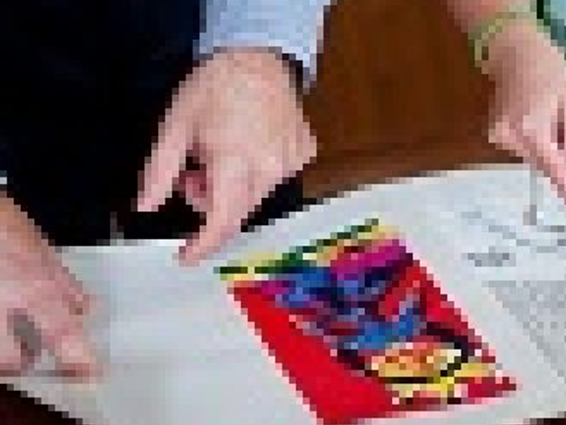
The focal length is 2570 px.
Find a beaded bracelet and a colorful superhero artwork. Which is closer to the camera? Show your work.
Beaded bracelet: at (496, 30), depth ≈ 221.9 cm
Colorful superhero artwork: at (363, 327), depth ≈ 197.5 cm
Compare the depths: 197.5 < 221.9
Answer: colorful superhero artwork
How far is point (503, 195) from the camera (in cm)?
216.9
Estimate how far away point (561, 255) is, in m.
2.070
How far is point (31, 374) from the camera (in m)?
1.905
